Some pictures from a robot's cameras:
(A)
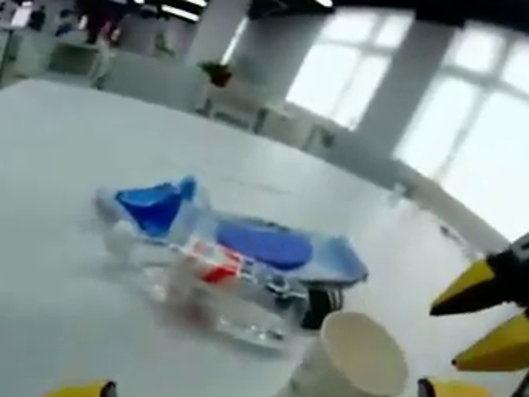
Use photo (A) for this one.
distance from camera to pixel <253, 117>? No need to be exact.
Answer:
Maybe 3347 mm.
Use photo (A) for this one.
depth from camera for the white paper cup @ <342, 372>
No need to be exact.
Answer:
149 mm from the camera.
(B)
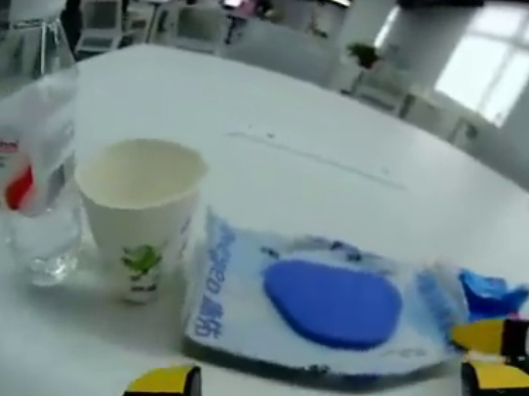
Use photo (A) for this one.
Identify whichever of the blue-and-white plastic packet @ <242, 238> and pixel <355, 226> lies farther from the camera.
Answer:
I think pixel <355, 226>.
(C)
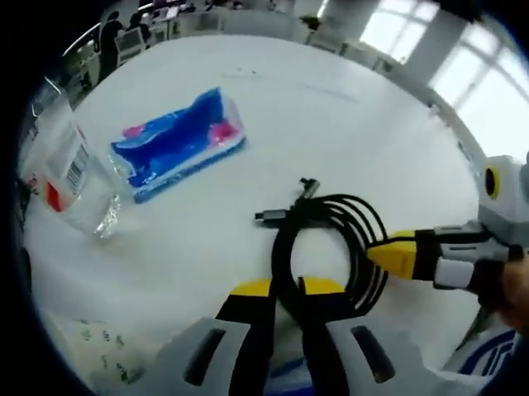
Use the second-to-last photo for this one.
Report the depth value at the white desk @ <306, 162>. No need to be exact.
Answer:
That's 404 mm.
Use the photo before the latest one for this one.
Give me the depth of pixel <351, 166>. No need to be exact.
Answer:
Approximately 442 mm.
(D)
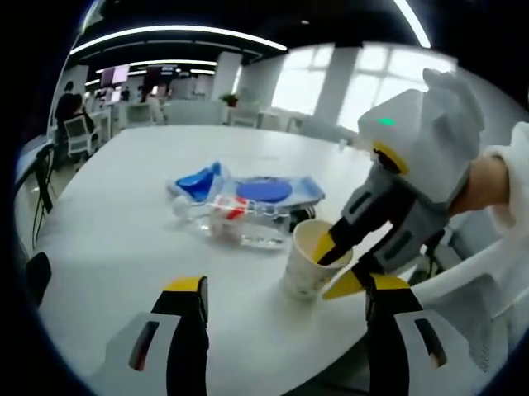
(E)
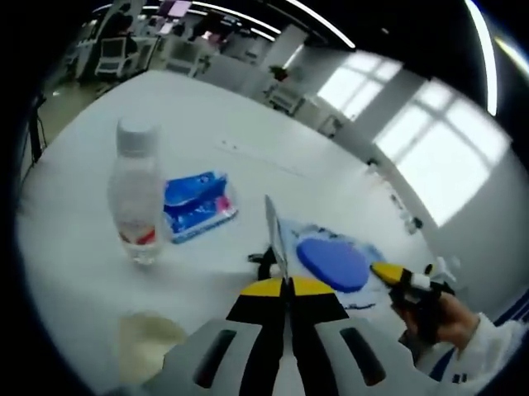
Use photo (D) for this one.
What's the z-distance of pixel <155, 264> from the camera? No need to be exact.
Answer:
I'd estimate 171 mm.
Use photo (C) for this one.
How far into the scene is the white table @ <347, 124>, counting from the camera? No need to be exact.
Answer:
It's about 255 mm away.
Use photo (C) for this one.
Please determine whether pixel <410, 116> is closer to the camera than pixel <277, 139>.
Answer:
no
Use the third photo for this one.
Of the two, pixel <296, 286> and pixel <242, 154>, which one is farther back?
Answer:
That would be pixel <242, 154>.
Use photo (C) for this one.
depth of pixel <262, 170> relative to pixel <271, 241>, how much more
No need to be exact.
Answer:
That's about 29 mm.
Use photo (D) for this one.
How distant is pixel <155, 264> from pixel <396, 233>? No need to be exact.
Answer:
Roughly 263 mm in a straight line.
